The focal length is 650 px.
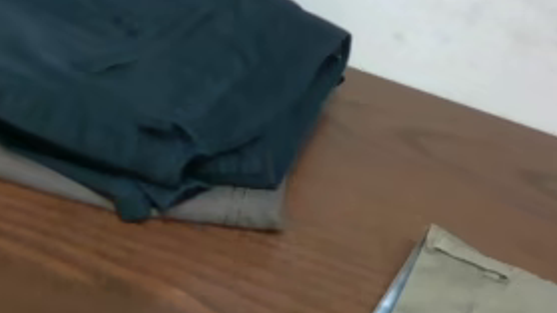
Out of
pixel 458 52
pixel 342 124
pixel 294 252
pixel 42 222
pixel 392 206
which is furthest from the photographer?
pixel 458 52

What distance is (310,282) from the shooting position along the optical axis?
0.36m

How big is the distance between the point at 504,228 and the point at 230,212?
7.95 inches

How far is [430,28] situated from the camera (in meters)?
0.57

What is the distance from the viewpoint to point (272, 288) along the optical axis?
0.35 metres

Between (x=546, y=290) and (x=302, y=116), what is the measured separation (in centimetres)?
19.2

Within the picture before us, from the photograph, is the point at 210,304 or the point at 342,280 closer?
the point at 210,304

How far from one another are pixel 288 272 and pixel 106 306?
0.319 ft

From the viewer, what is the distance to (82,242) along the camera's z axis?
344mm

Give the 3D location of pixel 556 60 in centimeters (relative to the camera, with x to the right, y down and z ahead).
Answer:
(25.1, -8.7, 56.3)

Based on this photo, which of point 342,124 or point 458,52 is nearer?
point 342,124

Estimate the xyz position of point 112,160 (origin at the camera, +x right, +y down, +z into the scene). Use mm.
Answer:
(-85, 2, 353)

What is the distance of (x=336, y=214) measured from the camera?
41.4 cm

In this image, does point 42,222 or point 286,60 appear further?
point 286,60

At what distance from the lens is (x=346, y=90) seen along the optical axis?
1.856 ft

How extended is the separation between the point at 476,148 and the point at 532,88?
0.10 meters

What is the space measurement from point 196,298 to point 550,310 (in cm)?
20.7

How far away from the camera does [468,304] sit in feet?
1.18

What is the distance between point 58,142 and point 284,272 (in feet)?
0.44

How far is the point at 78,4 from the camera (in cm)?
41.0

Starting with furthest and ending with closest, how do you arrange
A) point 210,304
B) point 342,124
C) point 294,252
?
point 342,124 > point 294,252 > point 210,304

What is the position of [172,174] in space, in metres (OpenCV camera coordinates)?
(-0.056, 0.010, 0.361)

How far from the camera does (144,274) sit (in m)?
0.34
